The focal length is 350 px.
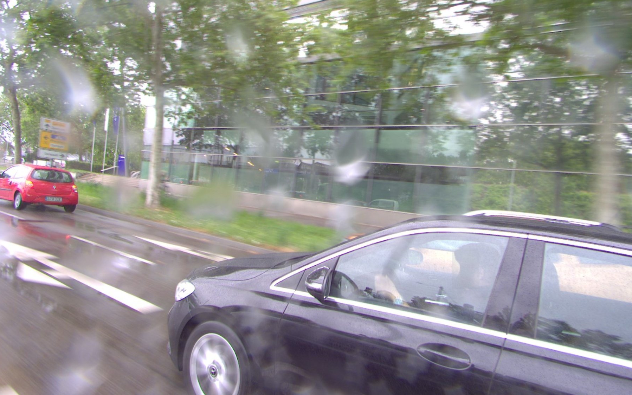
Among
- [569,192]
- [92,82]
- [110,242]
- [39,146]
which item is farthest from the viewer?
[39,146]

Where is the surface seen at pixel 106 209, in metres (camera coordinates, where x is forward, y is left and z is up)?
(13.35, 8.03, -0.46)

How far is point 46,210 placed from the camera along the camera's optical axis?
39.5 ft

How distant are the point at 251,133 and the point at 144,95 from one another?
1503 centimetres

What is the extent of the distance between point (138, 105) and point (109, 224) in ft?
40.2

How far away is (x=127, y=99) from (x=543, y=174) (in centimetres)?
2186

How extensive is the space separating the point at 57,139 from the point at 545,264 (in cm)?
2546

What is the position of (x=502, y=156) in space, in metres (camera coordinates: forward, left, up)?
(15.94, -8.58, 1.81)

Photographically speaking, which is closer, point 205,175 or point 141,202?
point 141,202

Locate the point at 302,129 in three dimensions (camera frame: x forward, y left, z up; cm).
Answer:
(2679, 108, 503)

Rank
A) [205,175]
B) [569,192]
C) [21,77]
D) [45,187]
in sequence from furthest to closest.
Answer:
[205,175], [21,77], [569,192], [45,187]

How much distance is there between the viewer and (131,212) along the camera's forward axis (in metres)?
13.2

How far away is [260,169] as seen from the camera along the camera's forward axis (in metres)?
35.8

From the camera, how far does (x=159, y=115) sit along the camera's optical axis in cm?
1446

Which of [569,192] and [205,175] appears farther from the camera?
[205,175]

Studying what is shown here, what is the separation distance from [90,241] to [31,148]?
17.2 m

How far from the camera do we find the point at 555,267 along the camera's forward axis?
59.3 inches

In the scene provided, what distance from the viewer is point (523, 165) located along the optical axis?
15.4 metres

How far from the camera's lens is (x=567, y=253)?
1505mm

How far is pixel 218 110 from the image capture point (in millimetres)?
18560

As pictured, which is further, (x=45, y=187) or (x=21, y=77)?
(x=21, y=77)

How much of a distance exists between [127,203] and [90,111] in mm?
14038

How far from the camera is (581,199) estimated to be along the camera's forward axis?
14298 millimetres
